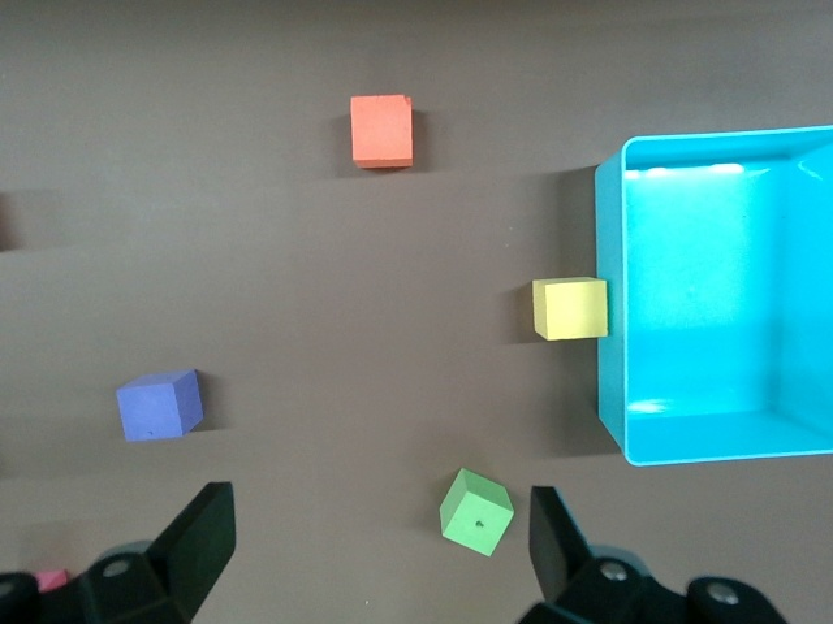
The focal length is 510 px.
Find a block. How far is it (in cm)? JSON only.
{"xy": [475, 510], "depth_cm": 55.4}
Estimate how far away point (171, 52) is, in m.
0.538
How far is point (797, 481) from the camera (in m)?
0.617
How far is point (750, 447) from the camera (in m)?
0.512
